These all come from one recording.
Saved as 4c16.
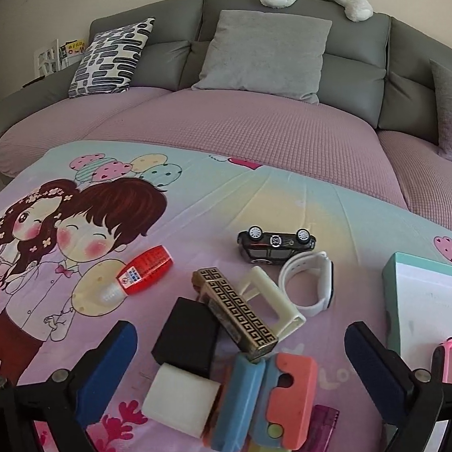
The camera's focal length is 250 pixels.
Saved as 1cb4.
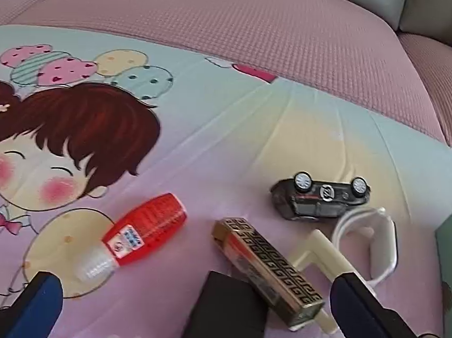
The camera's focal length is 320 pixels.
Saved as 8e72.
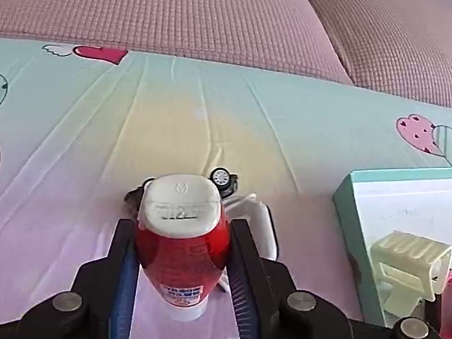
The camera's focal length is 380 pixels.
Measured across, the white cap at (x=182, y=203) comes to 2.4 cm.
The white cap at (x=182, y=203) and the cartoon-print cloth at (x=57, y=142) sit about 18.6 cm from each other.
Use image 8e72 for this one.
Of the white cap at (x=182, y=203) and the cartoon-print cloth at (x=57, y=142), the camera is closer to the white cap.
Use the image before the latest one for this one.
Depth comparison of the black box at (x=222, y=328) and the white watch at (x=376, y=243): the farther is the white watch.
